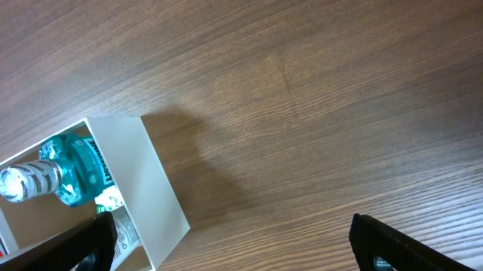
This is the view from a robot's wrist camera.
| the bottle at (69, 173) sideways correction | left by 0.16m |
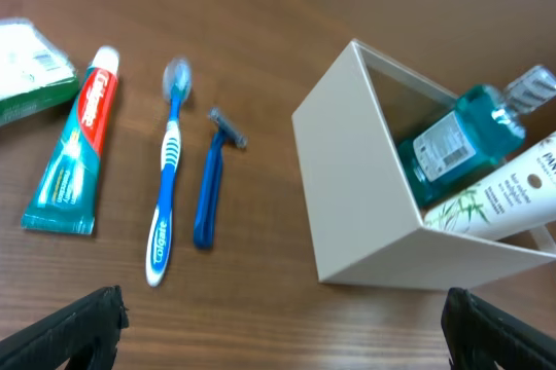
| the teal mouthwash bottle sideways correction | right by 0.18m |
